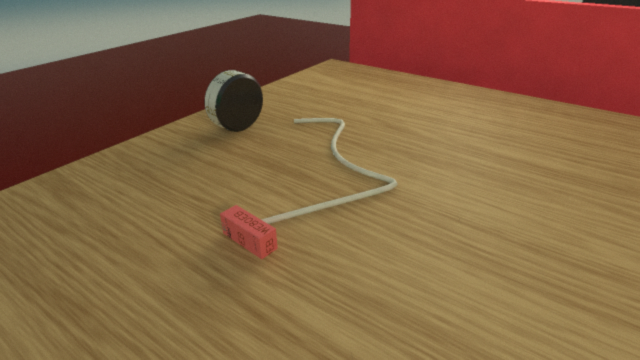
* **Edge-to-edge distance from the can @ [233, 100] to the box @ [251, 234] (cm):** 20.9
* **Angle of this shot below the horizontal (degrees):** 31
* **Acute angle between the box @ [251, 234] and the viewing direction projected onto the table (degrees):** 47
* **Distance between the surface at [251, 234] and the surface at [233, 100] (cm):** 27.3
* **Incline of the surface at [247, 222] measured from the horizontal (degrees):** 1
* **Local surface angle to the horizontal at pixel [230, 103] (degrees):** 90
